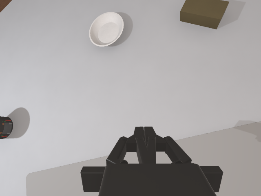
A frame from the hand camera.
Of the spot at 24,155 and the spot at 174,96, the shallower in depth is the spot at 174,96.
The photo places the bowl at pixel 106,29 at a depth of 0.317 m.
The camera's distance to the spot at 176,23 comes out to 0.274 m.
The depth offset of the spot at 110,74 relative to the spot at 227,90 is 0.068 m.
